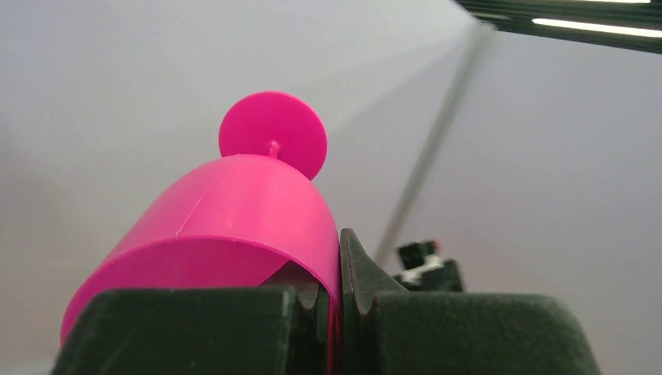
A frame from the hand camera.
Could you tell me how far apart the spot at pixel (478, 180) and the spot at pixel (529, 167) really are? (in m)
~0.131 meters
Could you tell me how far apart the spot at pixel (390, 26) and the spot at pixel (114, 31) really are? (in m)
~0.529 meters
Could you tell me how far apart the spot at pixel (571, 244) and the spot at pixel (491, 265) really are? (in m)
~0.192 meters
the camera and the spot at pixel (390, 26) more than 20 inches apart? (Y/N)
Y
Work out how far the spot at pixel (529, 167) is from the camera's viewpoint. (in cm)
Its depth is about 81.3 centimeters.
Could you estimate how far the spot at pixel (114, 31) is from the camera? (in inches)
Close to 18.2 inches.
